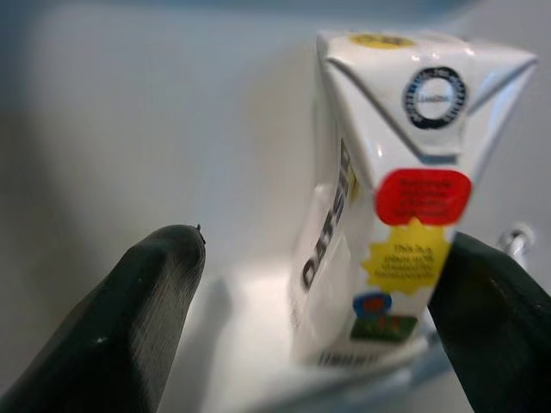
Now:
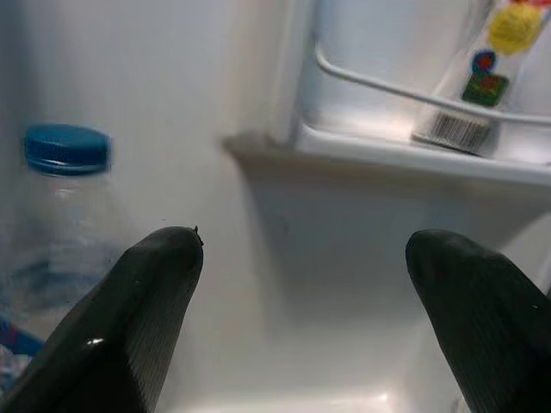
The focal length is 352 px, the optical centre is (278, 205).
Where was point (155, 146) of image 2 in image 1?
out of view
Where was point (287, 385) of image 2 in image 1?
out of view
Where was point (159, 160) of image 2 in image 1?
out of view
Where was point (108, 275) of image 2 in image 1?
on the gripper
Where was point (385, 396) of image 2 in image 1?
out of view
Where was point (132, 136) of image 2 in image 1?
out of view
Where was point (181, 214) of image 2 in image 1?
out of view
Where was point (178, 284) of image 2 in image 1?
on the gripper
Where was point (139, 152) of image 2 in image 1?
out of view
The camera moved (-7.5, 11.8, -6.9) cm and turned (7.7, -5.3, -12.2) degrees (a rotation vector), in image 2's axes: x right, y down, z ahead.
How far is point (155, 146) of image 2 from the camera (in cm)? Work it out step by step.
Match in image 1: out of view, so can't triangulate
Depth: about 17.9 cm
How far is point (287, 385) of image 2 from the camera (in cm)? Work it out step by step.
Match in image 1: out of view, so can't triangulate
Depth: about 28.1 cm
